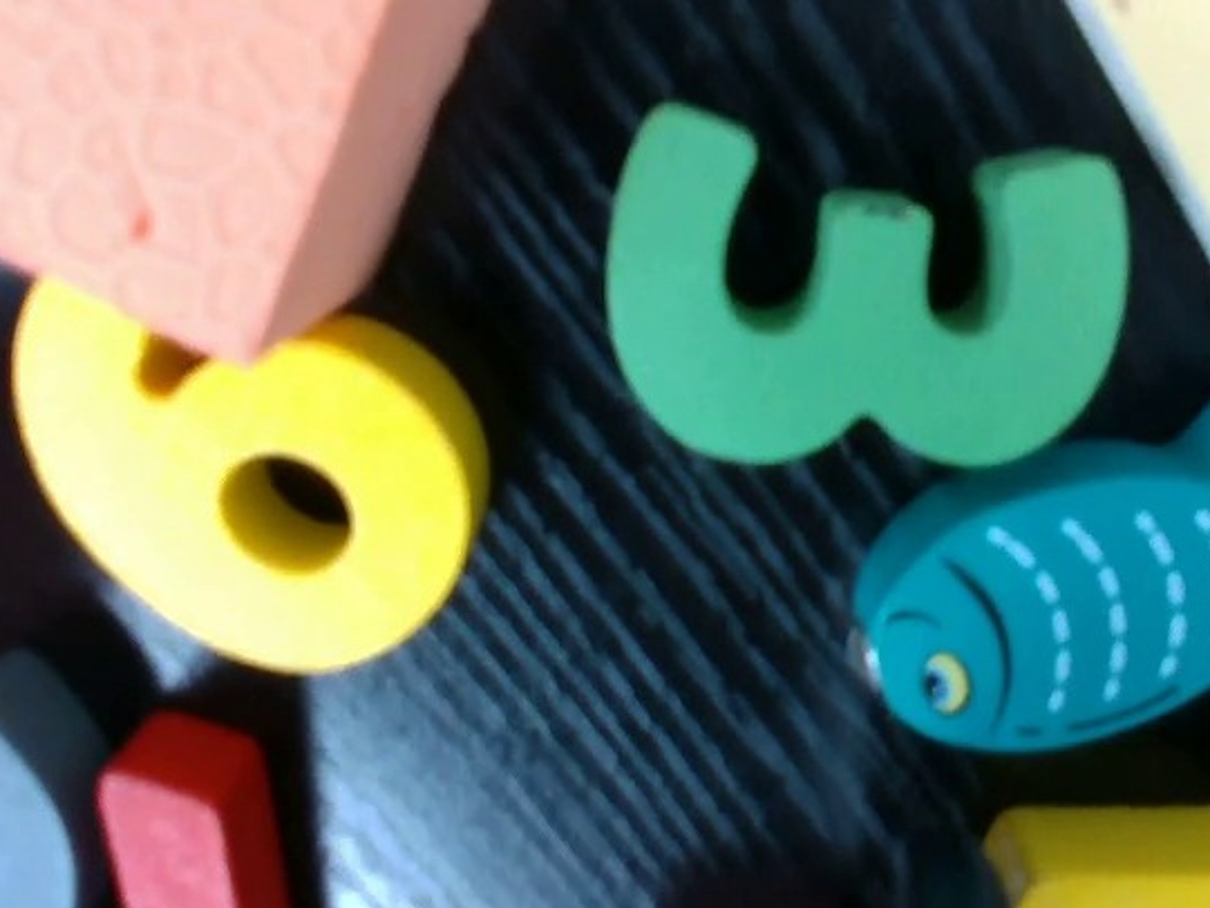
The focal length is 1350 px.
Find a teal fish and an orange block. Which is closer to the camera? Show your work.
Teal fish: at (1061, 593), depth ≈ 9.9 cm
Orange block: at (200, 162), depth ≈ 6.9 cm
Compare the depths: 6.9 < 9.9
Closer to the camera: orange block
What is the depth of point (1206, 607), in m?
0.099
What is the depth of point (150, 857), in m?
0.107
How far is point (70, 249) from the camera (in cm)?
7.1
